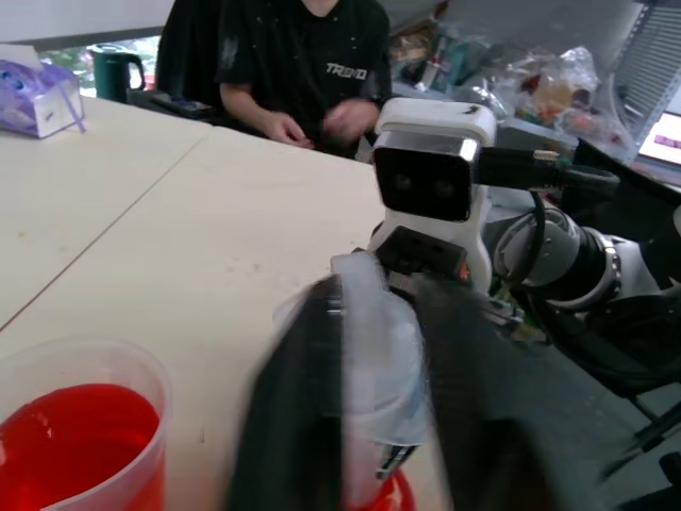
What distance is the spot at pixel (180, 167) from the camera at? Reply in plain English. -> 518 mm from the camera.
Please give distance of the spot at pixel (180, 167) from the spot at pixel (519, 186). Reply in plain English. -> It's about 443 mm.
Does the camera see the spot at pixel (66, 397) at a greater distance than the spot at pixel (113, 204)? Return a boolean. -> false
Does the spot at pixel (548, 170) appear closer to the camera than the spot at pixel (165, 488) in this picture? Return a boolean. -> true
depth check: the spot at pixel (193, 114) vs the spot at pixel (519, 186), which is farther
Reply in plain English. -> The farther one is the spot at pixel (193, 114).
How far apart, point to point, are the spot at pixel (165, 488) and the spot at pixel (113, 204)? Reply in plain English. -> It comes to 298 mm.
